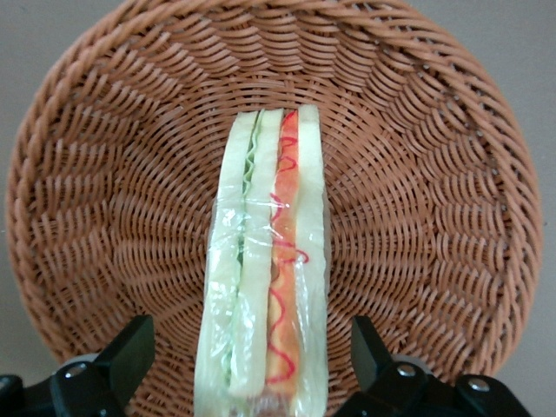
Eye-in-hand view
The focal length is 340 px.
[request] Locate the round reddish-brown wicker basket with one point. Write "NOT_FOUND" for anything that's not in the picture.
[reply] (434, 174)
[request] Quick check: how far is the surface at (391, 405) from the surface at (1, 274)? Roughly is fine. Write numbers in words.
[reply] thirty centimetres
